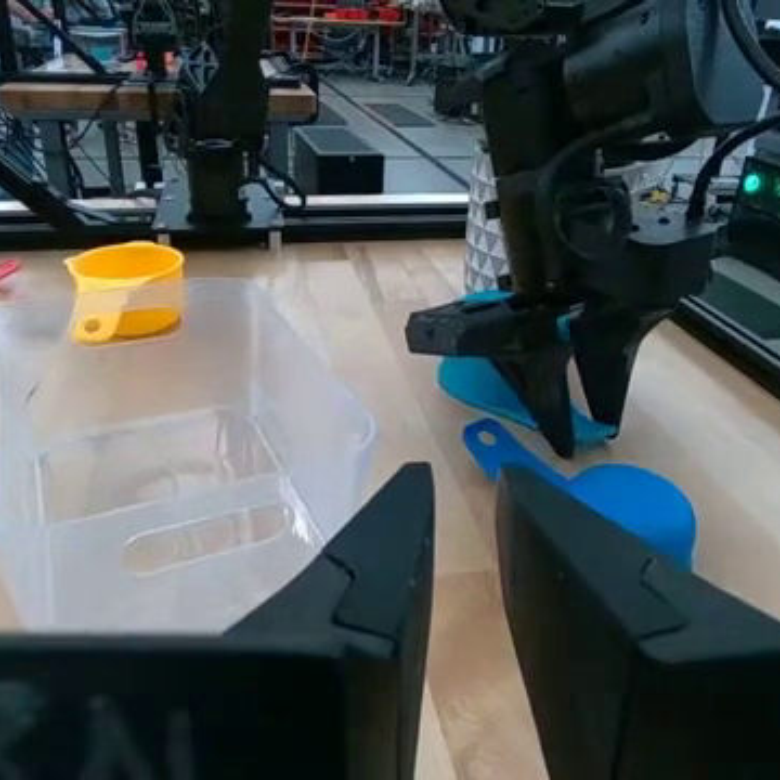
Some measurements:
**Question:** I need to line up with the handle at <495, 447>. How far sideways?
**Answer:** 1.7 in right.

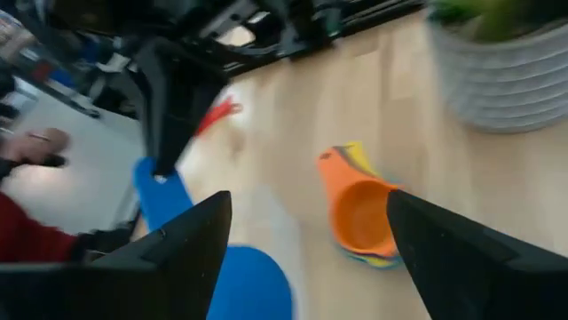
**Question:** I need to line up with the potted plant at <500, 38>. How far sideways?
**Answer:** 6.2 in right.

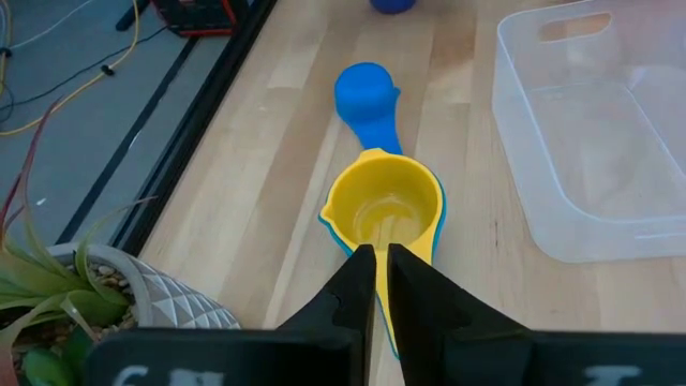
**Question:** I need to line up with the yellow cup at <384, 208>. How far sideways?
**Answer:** 0.8 in right.

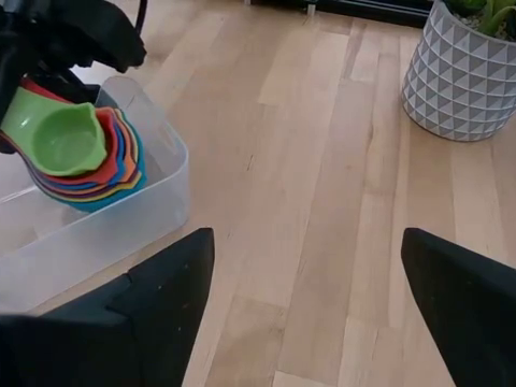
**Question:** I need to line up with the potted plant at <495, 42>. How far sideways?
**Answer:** 7.5 in right.

